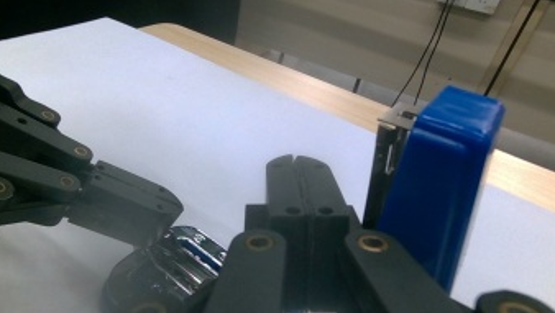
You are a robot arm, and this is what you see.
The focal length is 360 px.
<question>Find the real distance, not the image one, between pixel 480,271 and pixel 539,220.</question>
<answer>approximately 7.8 cm</answer>
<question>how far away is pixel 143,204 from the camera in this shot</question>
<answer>approximately 14.2 cm</answer>
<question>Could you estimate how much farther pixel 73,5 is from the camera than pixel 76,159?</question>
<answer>approximately 59.4 cm</answer>
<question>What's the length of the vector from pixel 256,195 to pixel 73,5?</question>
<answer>approximately 73.5 cm</answer>
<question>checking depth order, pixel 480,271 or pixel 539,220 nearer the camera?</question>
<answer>pixel 480,271</answer>
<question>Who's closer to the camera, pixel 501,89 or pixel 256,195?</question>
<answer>pixel 256,195</answer>
